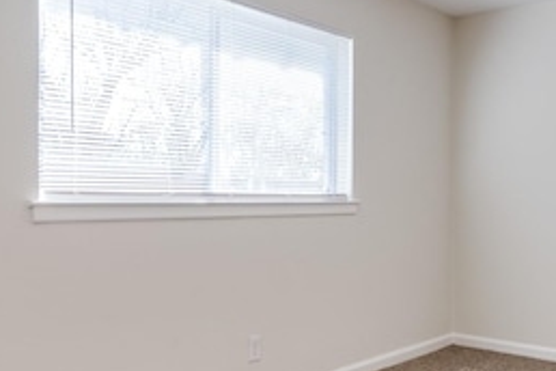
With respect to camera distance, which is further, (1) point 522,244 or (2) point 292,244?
(1) point 522,244

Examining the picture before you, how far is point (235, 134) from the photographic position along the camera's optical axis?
3.27 meters

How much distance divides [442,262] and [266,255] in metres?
1.65

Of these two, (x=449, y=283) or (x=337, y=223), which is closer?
(x=337, y=223)

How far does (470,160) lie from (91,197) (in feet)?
8.76

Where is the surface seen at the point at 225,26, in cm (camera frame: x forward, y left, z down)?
(322, 22, -75)

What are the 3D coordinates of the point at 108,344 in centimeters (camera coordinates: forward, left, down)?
(273, 65, 65)

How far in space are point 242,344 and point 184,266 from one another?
518mm

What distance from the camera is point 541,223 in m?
3.96

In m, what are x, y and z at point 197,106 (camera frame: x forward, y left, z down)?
(3.08, 0.34, -0.35)

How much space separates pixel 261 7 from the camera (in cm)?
333

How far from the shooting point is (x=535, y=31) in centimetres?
403

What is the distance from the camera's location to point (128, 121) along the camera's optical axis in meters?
2.84

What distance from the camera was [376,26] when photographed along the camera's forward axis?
3.96 metres

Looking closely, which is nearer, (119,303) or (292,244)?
(119,303)

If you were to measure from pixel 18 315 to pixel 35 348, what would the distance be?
14cm

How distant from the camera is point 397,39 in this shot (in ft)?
13.5

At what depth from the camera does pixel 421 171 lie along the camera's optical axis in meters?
4.26

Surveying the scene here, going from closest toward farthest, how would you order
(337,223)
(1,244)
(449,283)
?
1. (1,244)
2. (337,223)
3. (449,283)

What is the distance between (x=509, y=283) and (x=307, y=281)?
5.06ft

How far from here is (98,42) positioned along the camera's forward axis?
2.77 metres

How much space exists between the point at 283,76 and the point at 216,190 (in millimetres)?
756

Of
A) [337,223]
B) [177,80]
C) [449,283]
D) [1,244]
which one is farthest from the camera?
[449,283]
